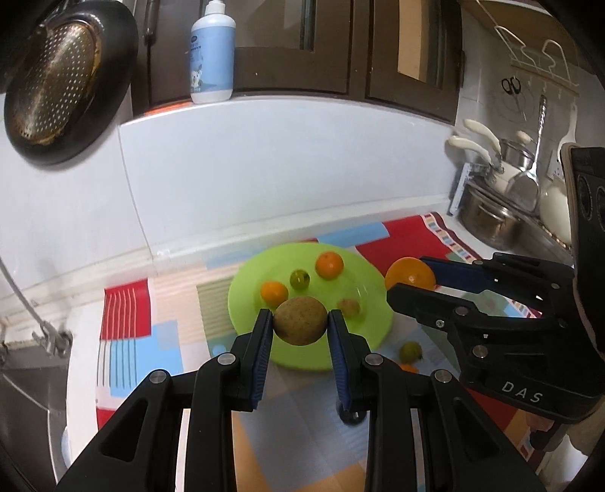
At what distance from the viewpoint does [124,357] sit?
20.9cm

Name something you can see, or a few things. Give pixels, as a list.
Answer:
- pan (57, 83)

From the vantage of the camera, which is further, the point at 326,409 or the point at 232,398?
the point at 326,409

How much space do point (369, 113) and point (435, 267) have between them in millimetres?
299

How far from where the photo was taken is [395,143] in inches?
14.61

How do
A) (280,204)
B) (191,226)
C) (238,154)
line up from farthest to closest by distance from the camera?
(280,204) → (191,226) → (238,154)

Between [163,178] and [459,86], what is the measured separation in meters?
0.742

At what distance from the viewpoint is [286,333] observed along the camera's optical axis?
4.30 inches

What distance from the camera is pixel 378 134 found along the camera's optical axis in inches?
13.66

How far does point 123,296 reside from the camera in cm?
27.5

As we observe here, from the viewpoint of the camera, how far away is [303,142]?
0.308 metres

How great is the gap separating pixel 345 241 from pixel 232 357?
1.170 ft

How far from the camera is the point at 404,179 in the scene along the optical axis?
0.439 m

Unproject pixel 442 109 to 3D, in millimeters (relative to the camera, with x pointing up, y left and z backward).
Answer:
(390, -377, -436)

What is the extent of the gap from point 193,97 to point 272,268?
270 millimetres

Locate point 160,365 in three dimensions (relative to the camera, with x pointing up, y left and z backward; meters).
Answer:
(-0.128, 0.166, -0.217)

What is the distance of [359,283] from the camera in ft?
1.077

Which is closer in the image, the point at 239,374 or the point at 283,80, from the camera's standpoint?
the point at 239,374
